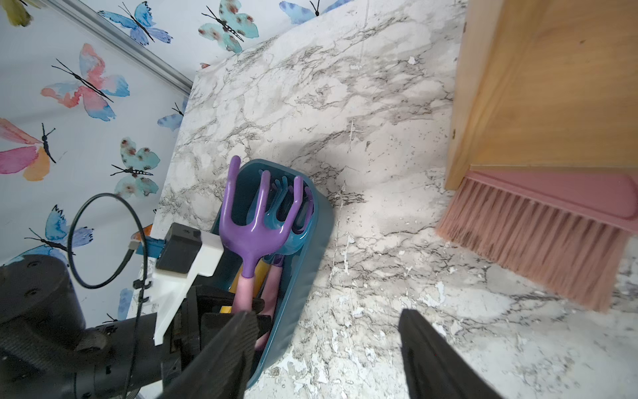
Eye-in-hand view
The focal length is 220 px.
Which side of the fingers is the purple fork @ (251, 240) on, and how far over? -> Left: 0.071 m
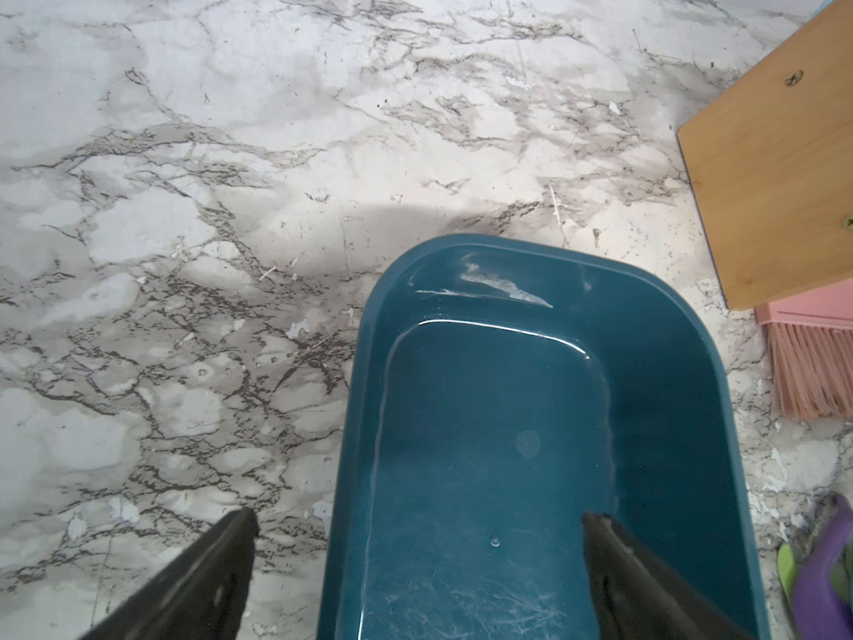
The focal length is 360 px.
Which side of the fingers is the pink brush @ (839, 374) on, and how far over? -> Right: 0.299 m
